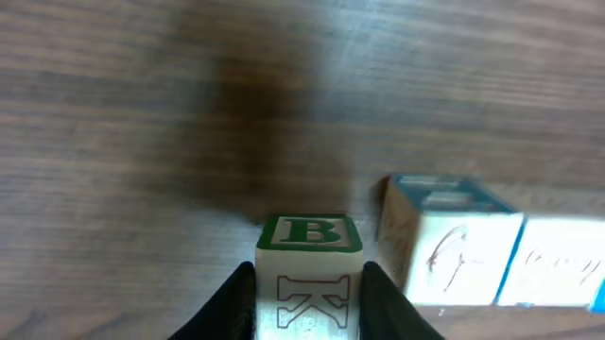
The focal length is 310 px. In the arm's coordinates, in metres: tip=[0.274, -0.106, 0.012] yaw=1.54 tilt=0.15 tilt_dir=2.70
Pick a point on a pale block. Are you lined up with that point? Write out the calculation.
Pale block: pixel (309, 274)
Spot straight below the gripper: (300, 279)
Error right in the image ≈ 0.002 m
Error up in the image ≈ 0.010 m
Image right, in the arm's axes = (cos(yaw), sin(yaw)) = (cos(1.54), sin(1.54)) = (0.031, 1.000)
Image up, in the arm's axes = (-sin(yaw), cos(yaw)) = (-1.000, 0.031)
Move = error right × image right + error up × image up = 0.002 × (0.031, 1.000) + 0.010 × (-1.000, 0.031) = (-0.010, 0.002) m
New position = tip + move = (0.274, -0.106) + (-0.010, 0.002) = (0.264, -0.104) m
Length of the move = √((-0.010)² + 0.002²) = 0.010 m
Lined up (within 0.02 m)? 0.010 < 0.02, so yes
